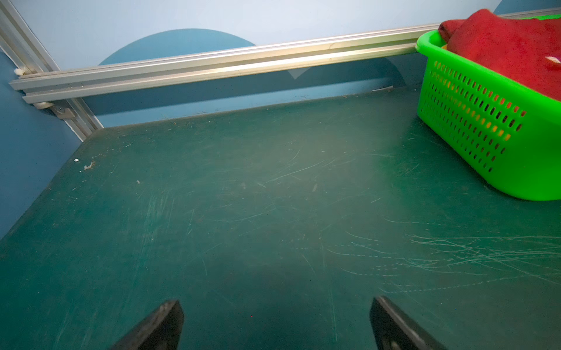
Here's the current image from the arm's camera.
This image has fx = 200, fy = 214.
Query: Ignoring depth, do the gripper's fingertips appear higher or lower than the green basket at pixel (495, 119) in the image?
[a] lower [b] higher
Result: [a] lower
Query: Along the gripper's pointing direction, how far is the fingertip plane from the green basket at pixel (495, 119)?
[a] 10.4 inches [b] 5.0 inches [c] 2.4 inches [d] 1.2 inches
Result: [b] 5.0 inches
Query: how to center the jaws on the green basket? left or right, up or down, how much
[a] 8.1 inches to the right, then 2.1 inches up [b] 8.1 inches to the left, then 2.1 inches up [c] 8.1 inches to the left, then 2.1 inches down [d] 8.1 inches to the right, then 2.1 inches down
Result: [a] 8.1 inches to the right, then 2.1 inches up
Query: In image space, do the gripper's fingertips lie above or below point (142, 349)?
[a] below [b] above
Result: [b] above
